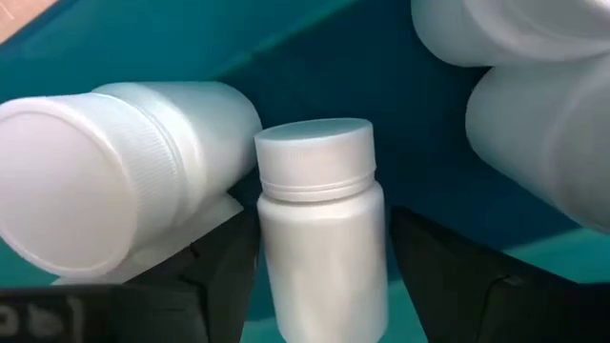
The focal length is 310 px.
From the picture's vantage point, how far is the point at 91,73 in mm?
122

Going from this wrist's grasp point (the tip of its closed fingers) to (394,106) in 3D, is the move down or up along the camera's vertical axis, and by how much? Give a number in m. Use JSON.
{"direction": "up", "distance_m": 0.040}

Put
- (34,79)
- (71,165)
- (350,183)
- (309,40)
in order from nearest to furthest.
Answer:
1. (71,165)
2. (350,183)
3. (309,40)
4. (34,79)

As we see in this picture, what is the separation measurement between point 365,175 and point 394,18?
5.3 centimetres

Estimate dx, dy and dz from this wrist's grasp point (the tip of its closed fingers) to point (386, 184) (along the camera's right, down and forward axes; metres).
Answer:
(0.020, -0.013, 0.007)

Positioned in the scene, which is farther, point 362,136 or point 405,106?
point 405,106

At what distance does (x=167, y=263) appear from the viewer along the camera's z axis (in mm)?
65

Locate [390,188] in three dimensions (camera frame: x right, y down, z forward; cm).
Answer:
(3.2, 0.7, 11.6)

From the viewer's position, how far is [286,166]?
0.273ft

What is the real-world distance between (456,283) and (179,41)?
0.116m

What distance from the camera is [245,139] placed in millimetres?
102

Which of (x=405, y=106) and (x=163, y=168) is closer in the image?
(x=163, y=168)

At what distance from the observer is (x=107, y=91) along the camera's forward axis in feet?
0.250

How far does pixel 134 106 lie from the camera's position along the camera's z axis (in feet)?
0.239

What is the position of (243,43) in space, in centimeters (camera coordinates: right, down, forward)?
(-2.1, -4.4, 10.9)

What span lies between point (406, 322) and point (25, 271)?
192 millimetres

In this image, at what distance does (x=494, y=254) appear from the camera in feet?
0.230

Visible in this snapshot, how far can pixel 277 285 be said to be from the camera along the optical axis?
0.309 feet

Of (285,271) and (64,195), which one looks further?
(285,271)

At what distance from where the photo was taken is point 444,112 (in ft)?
0.345

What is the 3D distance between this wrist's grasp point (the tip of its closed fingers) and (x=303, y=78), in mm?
51

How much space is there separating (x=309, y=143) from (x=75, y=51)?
0.350ft

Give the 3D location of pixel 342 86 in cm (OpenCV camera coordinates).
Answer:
(1.4, -2.9, 10.8)

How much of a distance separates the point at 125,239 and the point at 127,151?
1.9cm

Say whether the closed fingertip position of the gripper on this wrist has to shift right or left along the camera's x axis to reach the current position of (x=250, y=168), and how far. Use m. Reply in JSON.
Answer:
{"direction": "left", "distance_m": 0.029}

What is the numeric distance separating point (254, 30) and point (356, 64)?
38 mm

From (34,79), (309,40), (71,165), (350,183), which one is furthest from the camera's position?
(34,79)
